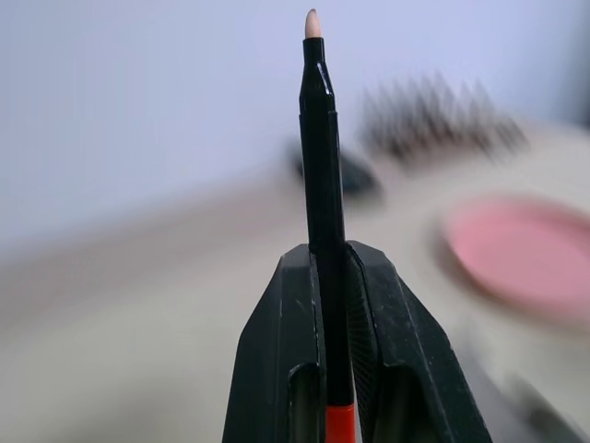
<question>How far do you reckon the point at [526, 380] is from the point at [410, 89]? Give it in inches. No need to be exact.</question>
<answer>roughly 22 in</answer>
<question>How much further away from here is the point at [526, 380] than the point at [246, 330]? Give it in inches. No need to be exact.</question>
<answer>roughly 9 in</answer>
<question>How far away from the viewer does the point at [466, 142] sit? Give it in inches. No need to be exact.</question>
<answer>roughly 26 in</answer>
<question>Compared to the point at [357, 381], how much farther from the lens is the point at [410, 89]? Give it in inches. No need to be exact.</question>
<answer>roughly 25 in</answer>
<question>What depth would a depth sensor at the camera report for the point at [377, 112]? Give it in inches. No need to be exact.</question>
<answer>roughly 27 in</answer>
